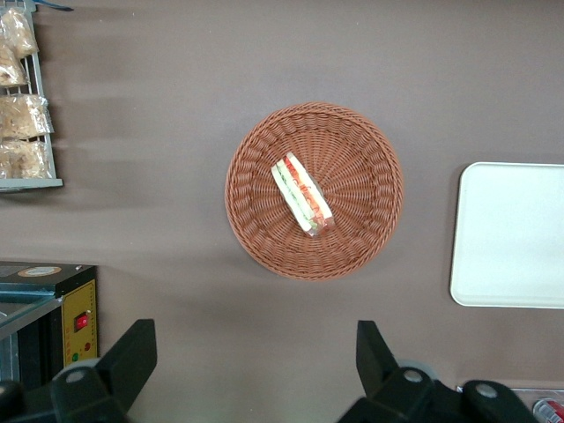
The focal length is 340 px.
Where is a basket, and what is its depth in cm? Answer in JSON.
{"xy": [362, 189], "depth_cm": 60.2}
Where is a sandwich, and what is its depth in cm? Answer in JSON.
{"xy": [301, 196], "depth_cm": 52.2}
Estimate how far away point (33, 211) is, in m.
0.628
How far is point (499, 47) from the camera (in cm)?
58.5
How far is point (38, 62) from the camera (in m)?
0.576
